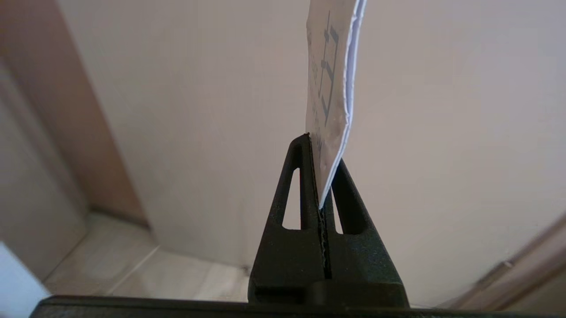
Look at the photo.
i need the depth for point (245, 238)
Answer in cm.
about 79.6 cm
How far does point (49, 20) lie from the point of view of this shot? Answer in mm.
about 561 mm
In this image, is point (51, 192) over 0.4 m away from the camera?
yes
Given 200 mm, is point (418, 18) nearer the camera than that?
no
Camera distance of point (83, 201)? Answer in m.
about 0.953 m
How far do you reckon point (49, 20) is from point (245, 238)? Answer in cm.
about 65.8 cm
